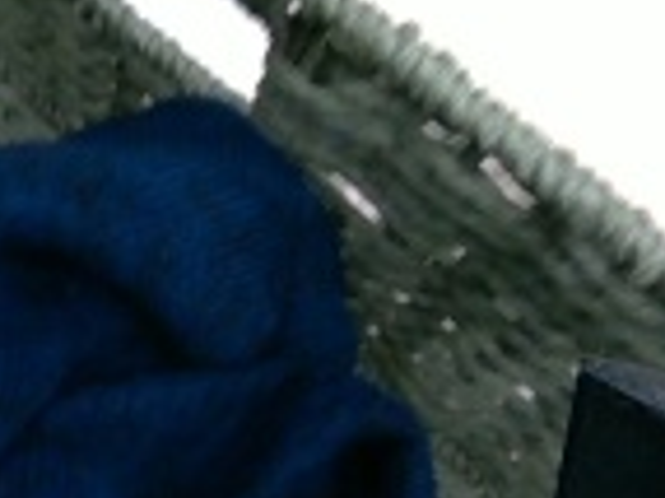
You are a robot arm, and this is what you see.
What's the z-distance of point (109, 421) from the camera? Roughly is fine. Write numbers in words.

one hundred forty-three millimetres

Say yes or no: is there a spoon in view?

No, no spoon is visible.

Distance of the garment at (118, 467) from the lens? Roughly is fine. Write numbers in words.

one hundred forty-one millimetres

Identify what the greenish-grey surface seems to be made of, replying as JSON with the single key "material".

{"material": "woven fibre or cord"}

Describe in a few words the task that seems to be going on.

Handling blue cloth at a woven basket

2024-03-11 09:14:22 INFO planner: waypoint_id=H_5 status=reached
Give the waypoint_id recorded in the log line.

H_5

